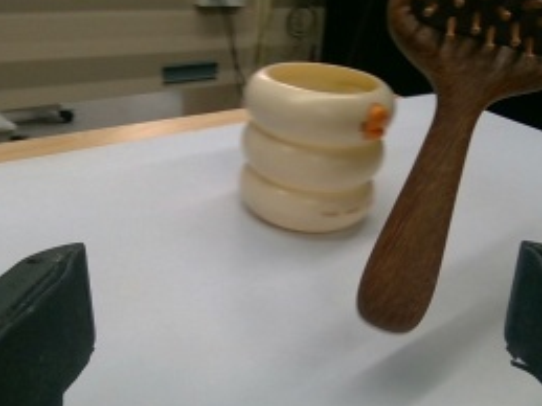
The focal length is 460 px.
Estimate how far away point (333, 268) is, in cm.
29.0
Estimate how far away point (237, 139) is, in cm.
46.1
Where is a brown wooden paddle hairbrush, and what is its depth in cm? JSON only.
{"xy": [497, 40], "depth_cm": 18.1}
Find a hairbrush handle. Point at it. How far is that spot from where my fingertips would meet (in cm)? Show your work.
Where the fingertips would meet: at (290, 260), depth ≈ 11.2 cm
Hairbrush handle: at (398, 281), depth ≈ 18.8 cm
Forward = object depth - fingertip depth = 18.8 - 11.2 = 7.6 cm
Right of the fingertips ≈ 5.2 cm
Down from the fingertips ≈ 1.3 cm
Distance = √(forward² + right² + down²) = √(7.6² + 5.2² + 1.3²) = 9.3 cm
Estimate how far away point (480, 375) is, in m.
0.225
